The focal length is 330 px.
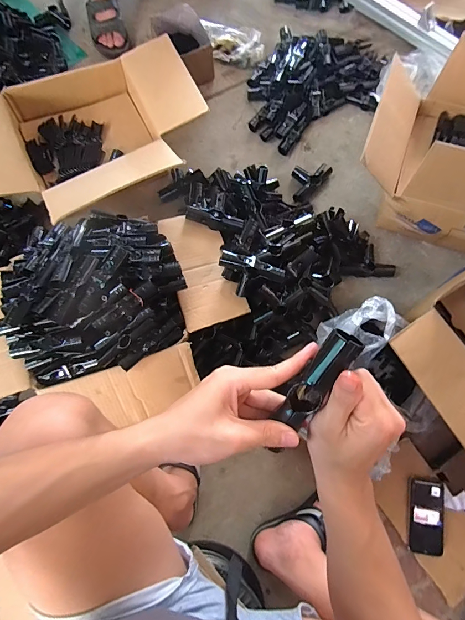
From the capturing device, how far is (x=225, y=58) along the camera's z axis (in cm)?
105.1

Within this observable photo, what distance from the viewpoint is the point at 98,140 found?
890mm

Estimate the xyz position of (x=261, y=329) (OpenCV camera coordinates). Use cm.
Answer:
(6.1, 4.2, 71.2)

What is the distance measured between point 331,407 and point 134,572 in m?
0.36

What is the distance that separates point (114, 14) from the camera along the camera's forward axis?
1.03 meters

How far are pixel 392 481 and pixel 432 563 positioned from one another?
0.17 m

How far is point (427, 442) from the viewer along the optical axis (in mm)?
759

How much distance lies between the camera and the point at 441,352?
0.65 m

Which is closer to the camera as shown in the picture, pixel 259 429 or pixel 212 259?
pixel 259 429

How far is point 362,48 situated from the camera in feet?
3.46

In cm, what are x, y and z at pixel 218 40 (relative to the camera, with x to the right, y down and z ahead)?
(-4.5, -86.0, 106.4)

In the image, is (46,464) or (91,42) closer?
(46,464)

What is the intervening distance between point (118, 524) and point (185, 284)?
1.320 ft

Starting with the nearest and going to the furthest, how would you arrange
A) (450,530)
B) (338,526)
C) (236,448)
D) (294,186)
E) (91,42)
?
(236,448) < (338,526) < (450,530) < (294,186) < (91,42)

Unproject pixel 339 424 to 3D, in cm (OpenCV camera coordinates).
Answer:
(9.2, 9.9, 28.6)

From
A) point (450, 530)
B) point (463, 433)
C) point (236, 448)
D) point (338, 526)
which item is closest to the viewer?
point (236, 448)

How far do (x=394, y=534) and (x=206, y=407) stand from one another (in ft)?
2.15

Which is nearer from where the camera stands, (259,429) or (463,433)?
(259,429)

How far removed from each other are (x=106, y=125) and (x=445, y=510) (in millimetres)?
1231

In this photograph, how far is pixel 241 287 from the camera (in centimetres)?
67.4

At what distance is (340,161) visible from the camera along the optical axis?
95.8 cm

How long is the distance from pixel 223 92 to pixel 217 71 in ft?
0.24

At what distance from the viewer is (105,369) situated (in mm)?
640
